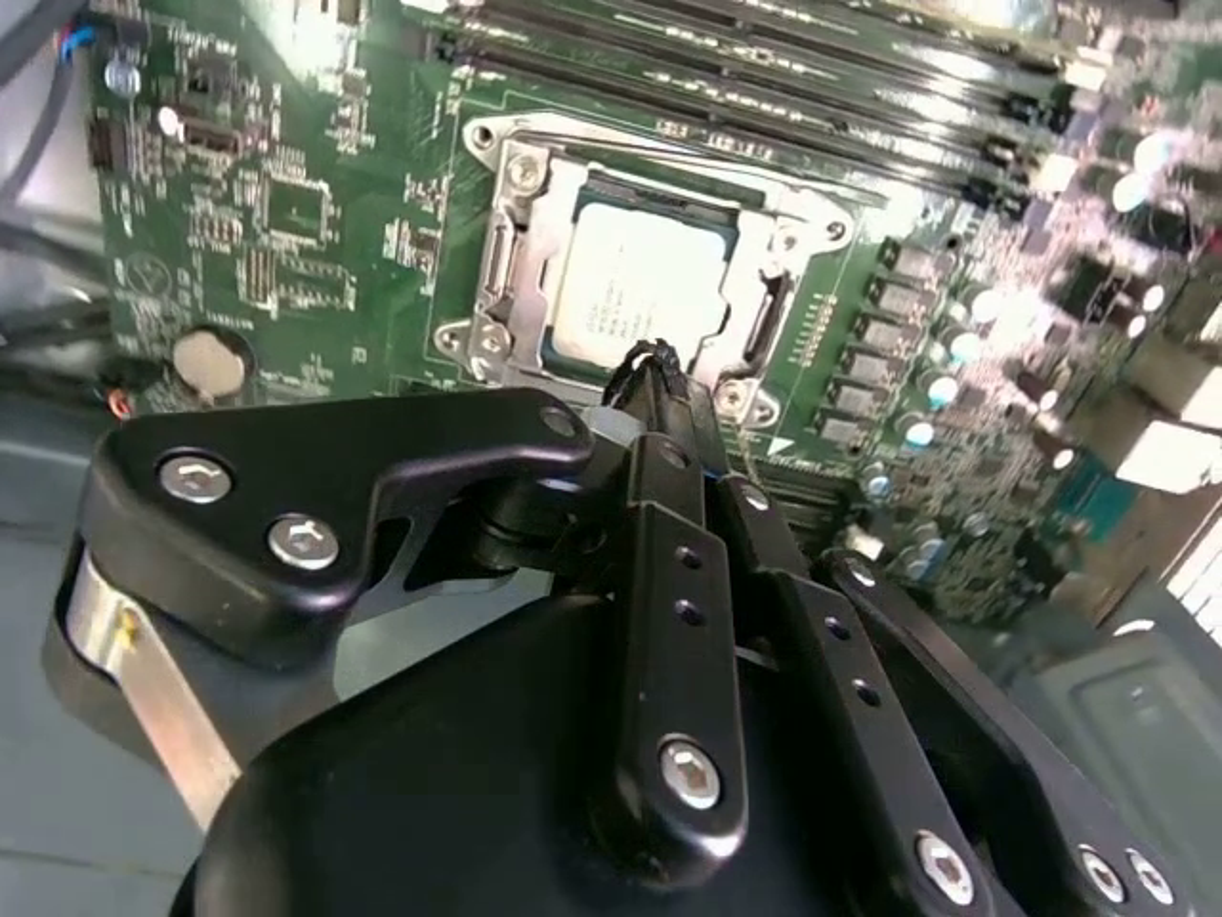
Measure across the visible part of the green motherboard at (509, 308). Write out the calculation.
True size ≈ 29.8 cm
Opposite edges: (115, 308), (1173, 308)
Apparent size = 1173 - 115 = 1058 px
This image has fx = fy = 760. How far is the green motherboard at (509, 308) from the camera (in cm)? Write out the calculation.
Distance from the camera = focal length × true size / apparent size = 760 × 29.8 / 1058 = 21.4 cm
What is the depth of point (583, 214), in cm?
19.1
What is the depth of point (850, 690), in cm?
8.4
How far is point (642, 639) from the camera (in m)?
0.08
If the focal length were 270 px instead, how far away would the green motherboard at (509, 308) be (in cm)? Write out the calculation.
Distance from the camera = focal length × true size / apparent size = 270 × 29.8 / 1058 = 7.6 cm
